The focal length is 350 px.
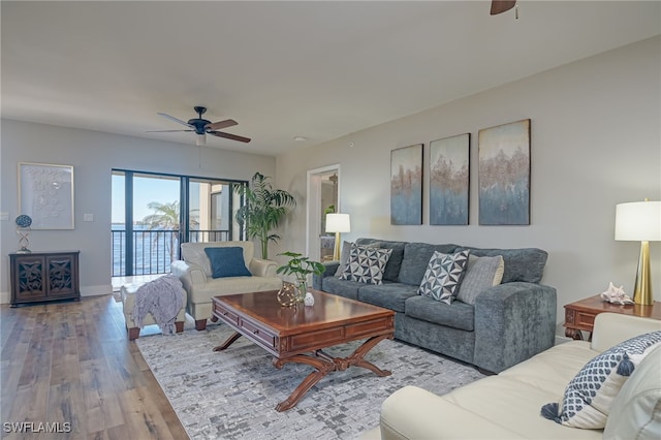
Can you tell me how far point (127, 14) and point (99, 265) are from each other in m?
4.46

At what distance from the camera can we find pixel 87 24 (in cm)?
251

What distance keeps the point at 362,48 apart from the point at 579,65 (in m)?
1.92

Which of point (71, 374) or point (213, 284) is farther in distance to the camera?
point (213, 284)

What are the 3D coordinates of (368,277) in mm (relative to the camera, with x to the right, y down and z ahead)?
(426, 648, 3998)

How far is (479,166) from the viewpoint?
12.4ft

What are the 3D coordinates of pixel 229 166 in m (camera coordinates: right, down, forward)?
(-1.97, -1.04, 6.92)

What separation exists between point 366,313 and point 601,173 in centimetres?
229

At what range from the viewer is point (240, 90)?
3766 mm

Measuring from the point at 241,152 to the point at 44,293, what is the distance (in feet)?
12.7

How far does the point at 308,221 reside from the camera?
6.58 meters

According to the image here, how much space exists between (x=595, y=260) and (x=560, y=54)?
5.72 ft

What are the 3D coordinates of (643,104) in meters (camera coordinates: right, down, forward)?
(2.41, -0.89, 2.72)

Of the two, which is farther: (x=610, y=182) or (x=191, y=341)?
(x=191, y=341)

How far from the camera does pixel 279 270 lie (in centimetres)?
365

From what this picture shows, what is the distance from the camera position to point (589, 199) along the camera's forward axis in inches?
118

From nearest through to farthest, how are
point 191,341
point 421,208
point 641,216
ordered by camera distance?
point 641,216, point 191,341, point 421,208

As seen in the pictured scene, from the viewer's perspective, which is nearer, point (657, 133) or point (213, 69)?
point (657, 133)

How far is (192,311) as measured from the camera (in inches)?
149

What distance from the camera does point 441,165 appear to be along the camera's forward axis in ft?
13.7

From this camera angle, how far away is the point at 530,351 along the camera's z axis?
2.75 m

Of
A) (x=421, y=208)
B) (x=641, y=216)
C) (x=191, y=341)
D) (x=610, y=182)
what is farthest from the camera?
(x=421, y=208)

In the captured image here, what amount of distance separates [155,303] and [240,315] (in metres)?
1.38
